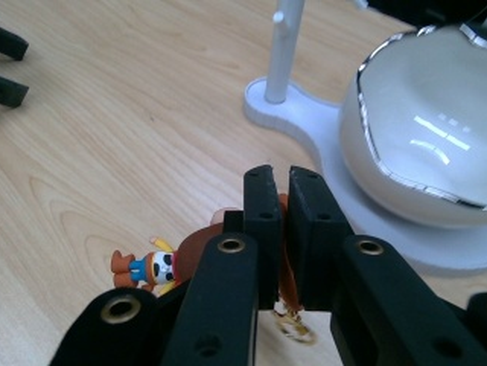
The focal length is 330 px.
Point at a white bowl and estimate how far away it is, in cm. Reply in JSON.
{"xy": [458, 110], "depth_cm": 25.7}
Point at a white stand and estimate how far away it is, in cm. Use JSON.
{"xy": [443, 250], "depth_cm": 22.5}
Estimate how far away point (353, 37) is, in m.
0.410
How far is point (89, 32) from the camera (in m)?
0.377
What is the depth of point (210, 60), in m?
0.360
